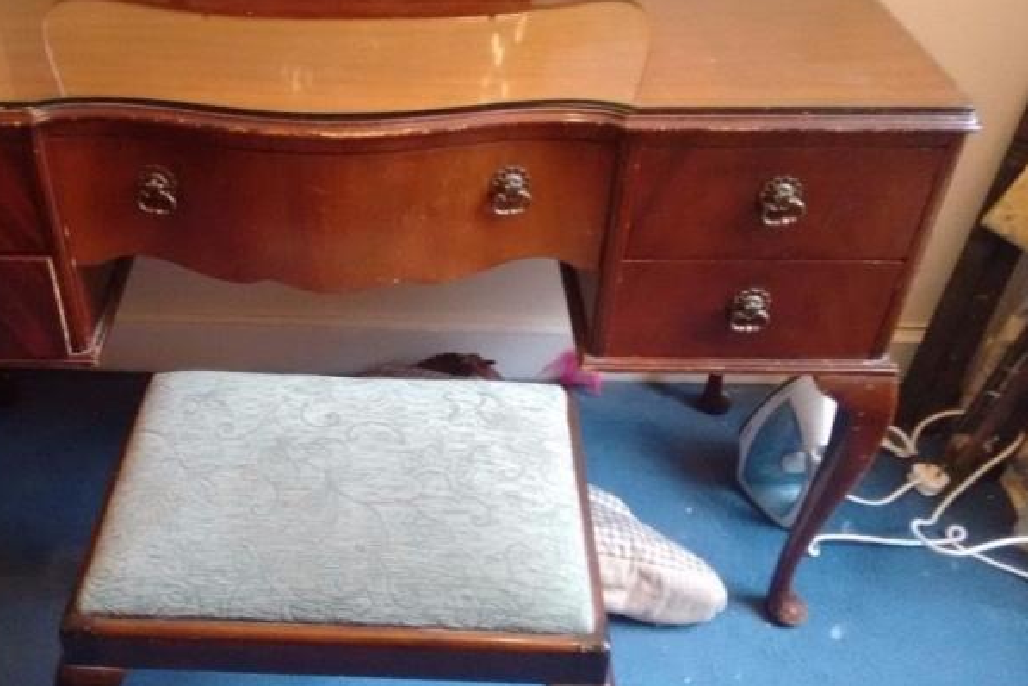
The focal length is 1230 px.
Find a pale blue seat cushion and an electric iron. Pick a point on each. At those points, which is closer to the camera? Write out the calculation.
Pale blue seat cushion: at (346, 507), depth ≈ 120.2 cm
Electric iron: at (784, 449), depth ≈ 171.3 cm
Compare the depths: 120.2 < 171.3
Answer: pale blue seat cushion
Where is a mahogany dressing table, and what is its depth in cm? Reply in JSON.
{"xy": [336, 154], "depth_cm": 115.3}
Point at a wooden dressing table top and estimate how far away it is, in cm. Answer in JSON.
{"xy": [345, 24], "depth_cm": 130.7}
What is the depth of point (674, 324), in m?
1.275
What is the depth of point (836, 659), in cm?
156.0
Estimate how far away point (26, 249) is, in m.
1.232
